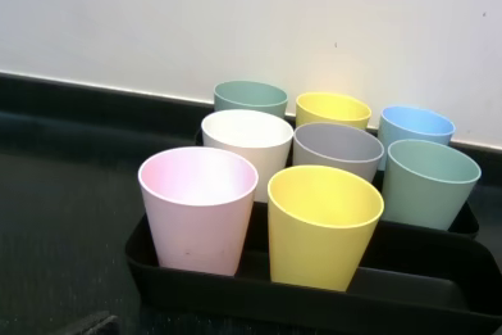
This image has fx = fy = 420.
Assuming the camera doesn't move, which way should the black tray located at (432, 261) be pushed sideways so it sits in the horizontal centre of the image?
Left.

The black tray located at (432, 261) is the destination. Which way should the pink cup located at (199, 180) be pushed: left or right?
Right.

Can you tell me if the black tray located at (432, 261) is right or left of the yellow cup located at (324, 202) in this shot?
Right.

